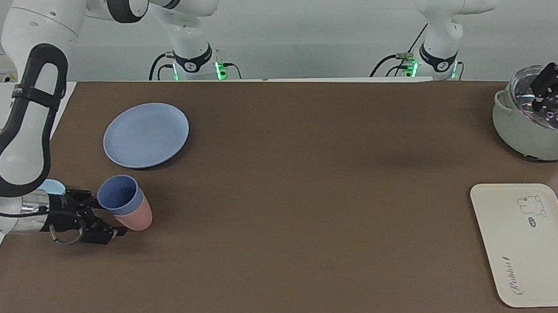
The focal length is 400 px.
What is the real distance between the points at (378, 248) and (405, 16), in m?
1.239
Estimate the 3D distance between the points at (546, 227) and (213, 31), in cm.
154.2
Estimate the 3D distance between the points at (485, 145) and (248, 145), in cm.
66.3
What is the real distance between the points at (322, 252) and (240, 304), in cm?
21.3
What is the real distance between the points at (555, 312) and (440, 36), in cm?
81.0
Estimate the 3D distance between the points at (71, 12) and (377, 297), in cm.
82.4
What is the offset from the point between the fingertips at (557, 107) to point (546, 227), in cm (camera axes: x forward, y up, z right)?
22.6, -26.3, 10.8
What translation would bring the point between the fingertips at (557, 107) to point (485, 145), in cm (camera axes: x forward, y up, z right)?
36.7, -5.8, 1.9
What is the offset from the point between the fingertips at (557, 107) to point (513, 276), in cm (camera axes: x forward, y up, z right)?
14.8, -36.1, -1.1
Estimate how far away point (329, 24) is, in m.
1.817
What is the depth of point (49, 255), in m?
0.902
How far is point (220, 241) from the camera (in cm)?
93.3
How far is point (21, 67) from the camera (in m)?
0.648
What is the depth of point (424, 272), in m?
0.899
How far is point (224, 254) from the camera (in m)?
0.914
